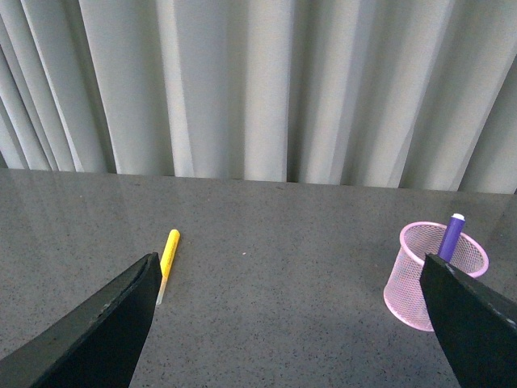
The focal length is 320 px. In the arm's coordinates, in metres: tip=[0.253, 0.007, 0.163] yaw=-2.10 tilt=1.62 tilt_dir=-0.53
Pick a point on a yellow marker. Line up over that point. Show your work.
Yellow marker: pixel (167, 256)
Where the gripper would land: below the image
Gap right in the image ≈ -0.128 m
Gap up in the image ≈ 0.281 m
Image right, in the arm's axes = (cos(yaw), sin(yaw)) = (cos(-2.10), sin(-2.10)) = (-0.505, -0.863)
Image up, in the arm's axes = (-sin(yaw), cos(yaw)) = (0.863, -0.505)
Move = gap right * image right + gap up * image up = -0.128 * (-0.505, -0.863) + 0.281 * (0.863, -0.505) = (0.307, -0.031) m
Target = tip + move = (0.253, 0.007) + (0.307, -0.031) = (0.560, -0.024) m
Distance to move = sqrt(0.307^2 + (-0.031)^2) = 0.309 m
Lined up to begin with (within 0.02 m)? 0.309 >= 0.02, so no
